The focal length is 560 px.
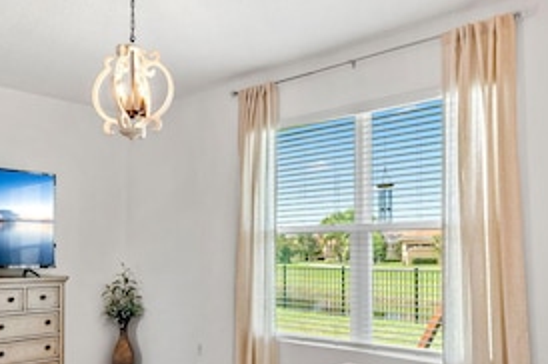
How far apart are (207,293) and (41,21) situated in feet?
8.08

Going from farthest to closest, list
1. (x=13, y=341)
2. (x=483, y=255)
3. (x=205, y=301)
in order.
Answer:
(x=205, y=301)
(x=13, y=341)
(x=483, y=255)

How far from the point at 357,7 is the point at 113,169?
2.92 metres

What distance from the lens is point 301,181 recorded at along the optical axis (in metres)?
4.40

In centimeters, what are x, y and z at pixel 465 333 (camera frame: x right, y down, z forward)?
(109, 90, 339)

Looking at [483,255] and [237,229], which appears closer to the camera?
[483,255]

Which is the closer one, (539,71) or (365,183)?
(539,71)

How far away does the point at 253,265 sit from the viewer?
4356 millimetres

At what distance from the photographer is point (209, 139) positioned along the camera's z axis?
493 centimetres

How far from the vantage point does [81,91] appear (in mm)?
4848

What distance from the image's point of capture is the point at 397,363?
146 inches

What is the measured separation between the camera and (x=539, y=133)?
339 centimetres

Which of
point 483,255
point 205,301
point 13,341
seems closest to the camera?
point 483,255

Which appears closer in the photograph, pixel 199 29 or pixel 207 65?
pixel 199 29

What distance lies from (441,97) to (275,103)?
1.24 m

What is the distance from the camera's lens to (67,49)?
391cm

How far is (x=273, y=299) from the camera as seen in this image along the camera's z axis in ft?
14.1

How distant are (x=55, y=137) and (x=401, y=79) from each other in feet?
9.82

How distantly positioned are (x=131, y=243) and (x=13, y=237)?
1300mm

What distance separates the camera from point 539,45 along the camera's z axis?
346 cm

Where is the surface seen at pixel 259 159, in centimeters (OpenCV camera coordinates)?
(-14, -16, 446)

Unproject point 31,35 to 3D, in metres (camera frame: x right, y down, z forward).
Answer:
(-1.59, -0.94, 3.64)

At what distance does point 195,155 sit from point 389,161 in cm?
177
